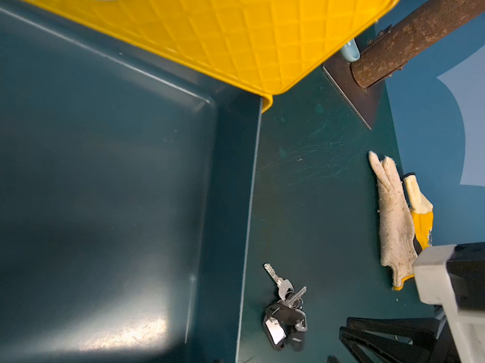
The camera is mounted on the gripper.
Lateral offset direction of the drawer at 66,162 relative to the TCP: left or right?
left
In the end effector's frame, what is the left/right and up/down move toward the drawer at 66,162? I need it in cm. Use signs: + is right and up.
[-11.3, 4.4]
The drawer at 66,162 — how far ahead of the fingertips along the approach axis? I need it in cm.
7.4
